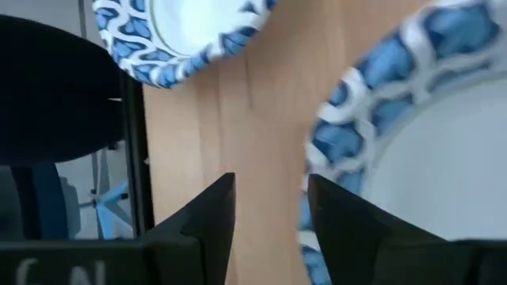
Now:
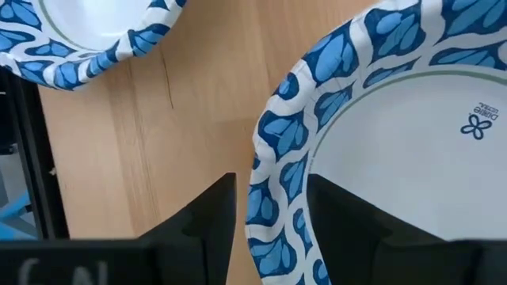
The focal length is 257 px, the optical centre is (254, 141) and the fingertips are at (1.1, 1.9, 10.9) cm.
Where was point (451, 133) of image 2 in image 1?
out of view
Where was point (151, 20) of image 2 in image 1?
[241, 23]
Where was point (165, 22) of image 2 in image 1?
[253, 25]
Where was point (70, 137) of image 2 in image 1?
[162, 132]
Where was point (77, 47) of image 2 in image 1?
[175, 53]
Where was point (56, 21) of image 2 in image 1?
[162, 33]
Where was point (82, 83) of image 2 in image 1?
[178, 82]
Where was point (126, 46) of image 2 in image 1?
[217, 47]
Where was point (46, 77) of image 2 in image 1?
[151, 78]
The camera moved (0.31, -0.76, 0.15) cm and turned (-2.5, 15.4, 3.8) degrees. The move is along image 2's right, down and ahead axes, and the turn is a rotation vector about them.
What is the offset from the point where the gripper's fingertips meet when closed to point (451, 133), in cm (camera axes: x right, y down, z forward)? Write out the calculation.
Same point in image 1: out of view, so can't triangulate
Depth by eye ≈ 13.5 cm
Right of the camera ≈ 10.5 cm
Down from the camera ≈ -0.4 cm
Offset = (right, down, depth) − fingertips = (10.5, -0.4, 13.5) − (1.1, 1.9, 10.9) = (9.4, -2.3, 2.6) cm
Between the fingers? no
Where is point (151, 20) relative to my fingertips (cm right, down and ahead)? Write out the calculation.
Same point in image 1: (241, 23)
Lens distortion: small
With the camera's turn undone = (241, 23) rotated by (2.5, -15.4, -3.8) degrees = (159, 5)
Shift in y = 5 − 20 = -15 px
Pixels from centre = 5 − 141 = -136 px
Depth = (focal length × move down − pixels from centre × move ahead) ÷ shift = (257 × (-0.76) − (-136) × 0.15) ÷ (-15) = (-195.32 − (-20.4)) ÷ (-15) = -174.92 ÷ (-15) = 11.7 cm
Right of the camera = (x − centre x) × depth ÷ focal length = (151 − 254) × 11.7 ÷ 257 = -4.7 cm
Down from the camera = (y − centre y) × depth ÷ focal length = (20 − 141) × 11.7 ÷ 257 = -5.5 cm
Offset = (right, down, depth) − fingertips = (-4.7, -5.5, 11.7) − (1.1, 1.9, 10.9) = (-5.8, -7.4, 0.8) cm
Between the fingers? no
